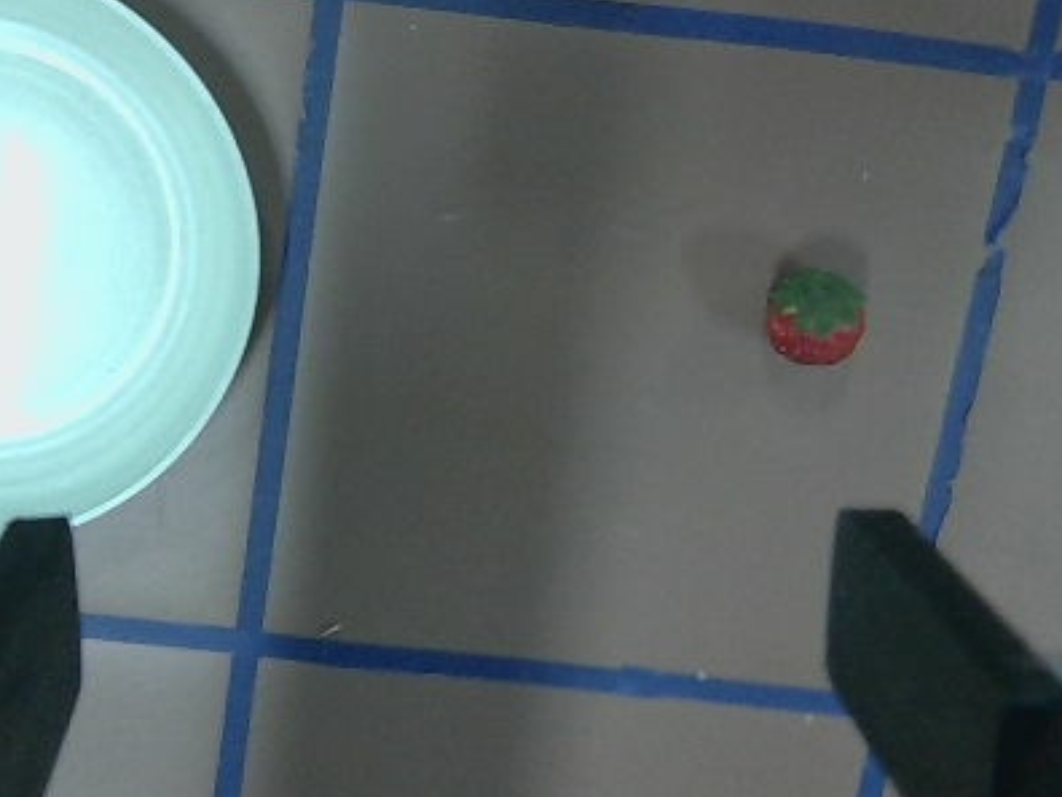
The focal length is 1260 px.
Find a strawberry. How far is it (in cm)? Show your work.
Position in the image: (816, 320)
Edge pixels: (768, 316), (864, 316)
Size in pixels = 864 - 768 = 96 px
Actual size ≈ 3.0 cm
Distance from the camera = focal length * actual size / size in pixels = 1260 * 3.0 / 96 = 39.4 cm
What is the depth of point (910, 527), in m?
0.14
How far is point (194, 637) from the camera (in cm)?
45.9
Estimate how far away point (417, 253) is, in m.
0.43
